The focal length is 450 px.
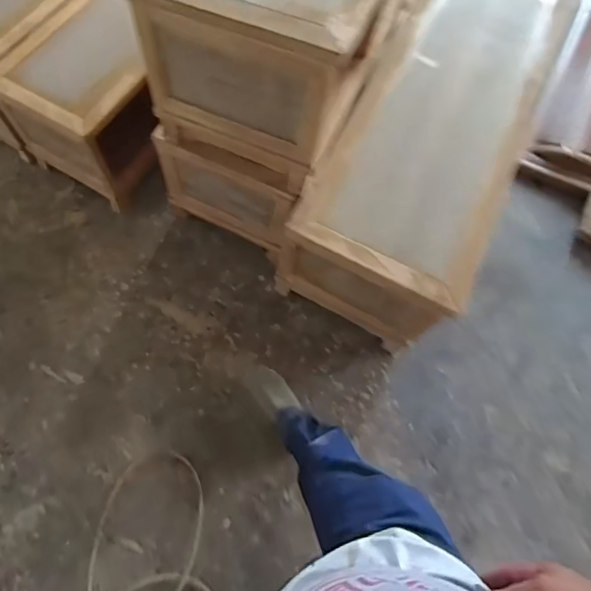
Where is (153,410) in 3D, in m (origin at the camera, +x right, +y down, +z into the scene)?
(-0.452, 0.345, 1.411)

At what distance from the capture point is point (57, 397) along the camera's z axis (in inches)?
54.59

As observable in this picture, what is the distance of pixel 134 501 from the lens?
4.397ft

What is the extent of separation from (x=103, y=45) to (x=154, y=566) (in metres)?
1.846

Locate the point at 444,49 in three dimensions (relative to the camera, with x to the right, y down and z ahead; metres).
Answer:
(0.463, -0.784, 1.380)

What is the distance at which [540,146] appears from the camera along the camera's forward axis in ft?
6.170

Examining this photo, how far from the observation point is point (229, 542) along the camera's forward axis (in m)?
1.338

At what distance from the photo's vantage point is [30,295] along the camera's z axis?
4.825 ft

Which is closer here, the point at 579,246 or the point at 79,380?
the point at 79,380

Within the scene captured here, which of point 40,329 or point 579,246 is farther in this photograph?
point 579,246

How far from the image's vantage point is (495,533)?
1.435 metres

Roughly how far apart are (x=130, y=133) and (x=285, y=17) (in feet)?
2.864

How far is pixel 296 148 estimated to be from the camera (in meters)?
1.021

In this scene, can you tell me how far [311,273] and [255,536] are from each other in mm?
734

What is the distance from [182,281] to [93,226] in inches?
16.38

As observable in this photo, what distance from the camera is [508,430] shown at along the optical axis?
1552mm

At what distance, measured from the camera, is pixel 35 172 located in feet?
5.244

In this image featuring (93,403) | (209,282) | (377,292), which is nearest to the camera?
(377,292)

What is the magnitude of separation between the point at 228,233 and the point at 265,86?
79.4 centimetres

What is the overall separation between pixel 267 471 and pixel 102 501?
1.568 feet

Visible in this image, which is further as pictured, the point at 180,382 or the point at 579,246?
the point at 579,246

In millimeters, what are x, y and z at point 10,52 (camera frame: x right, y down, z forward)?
(-961, -814, 1252)

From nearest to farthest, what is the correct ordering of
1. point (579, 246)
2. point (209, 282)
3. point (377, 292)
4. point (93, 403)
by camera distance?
point (377, 292) → point (93, 403) → point (209, 282) → point (579, 246)
